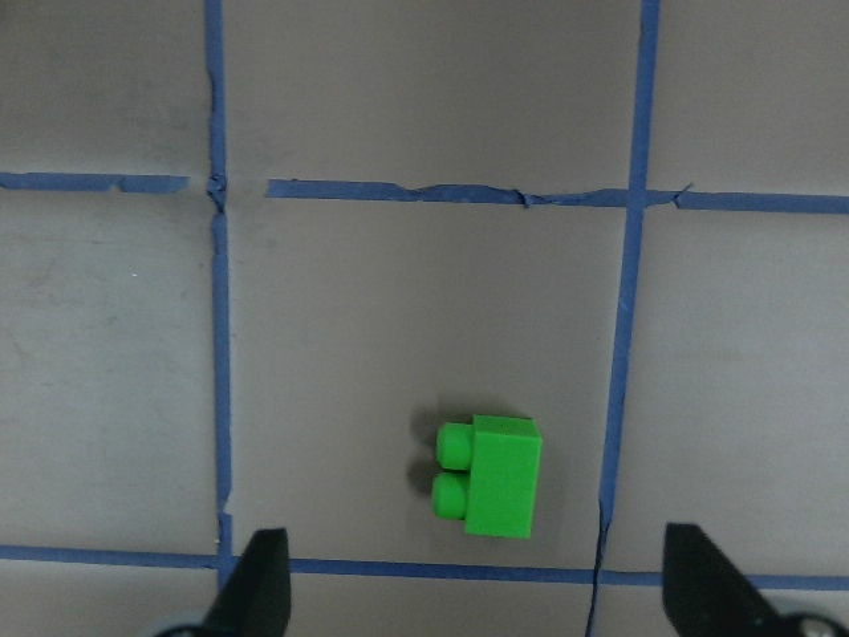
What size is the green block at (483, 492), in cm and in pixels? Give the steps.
Real span ≈ 6.7 cm
Edge pixels: (479, 534), (492, 417)
Span in pixels = sqrt((492 - 479)^2 + (534 - 417)^2) = 118 px
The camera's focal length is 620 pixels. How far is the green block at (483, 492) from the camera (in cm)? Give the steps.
Depth = focal length * real span / span in pixels = 620 * 6.7 / 118 = 35.2 cm
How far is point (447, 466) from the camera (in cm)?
35.7
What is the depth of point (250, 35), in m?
0.338
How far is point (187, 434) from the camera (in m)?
0.385
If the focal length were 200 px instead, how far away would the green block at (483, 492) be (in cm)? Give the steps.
Depth = focal length * real span / span in pixels = 200 * 6.7 / 118 = 11.4 cm
